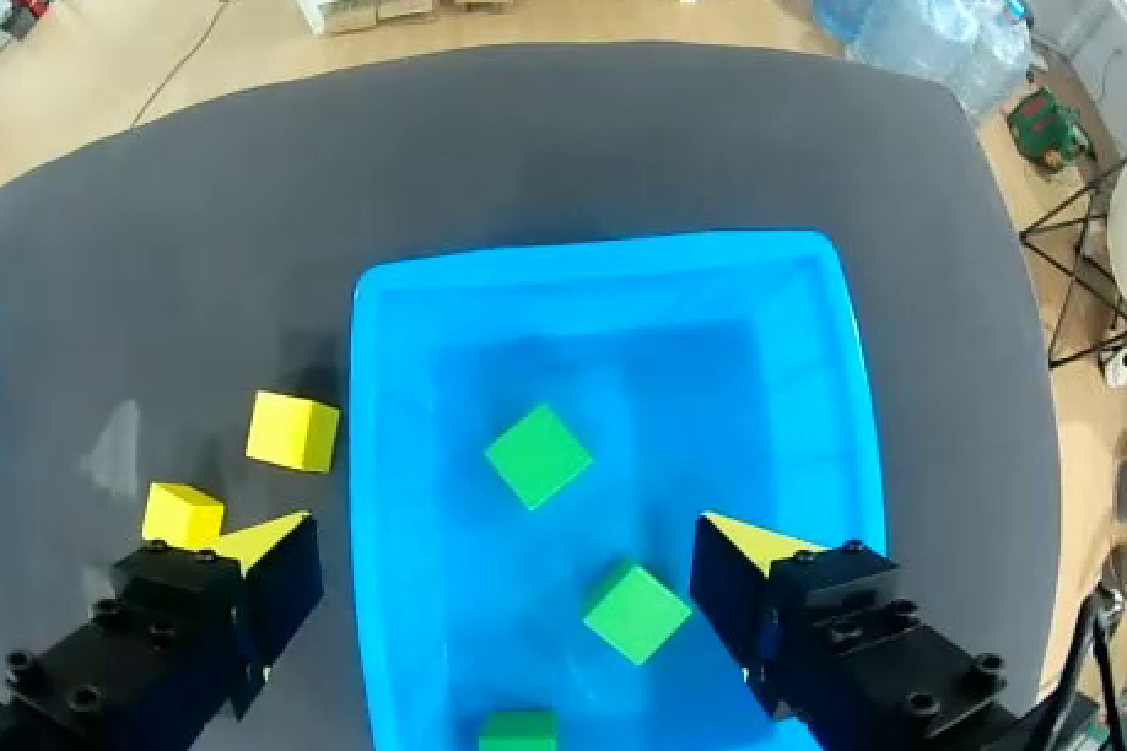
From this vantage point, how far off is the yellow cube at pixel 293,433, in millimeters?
It's roughly 201mm from the lens.
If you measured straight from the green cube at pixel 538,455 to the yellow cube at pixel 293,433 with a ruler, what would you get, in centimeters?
Around 10.4cm.
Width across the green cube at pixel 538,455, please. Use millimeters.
The green cube at pixel 538,455: about 29mm.
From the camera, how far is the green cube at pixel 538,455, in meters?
Depth: 0.183m.
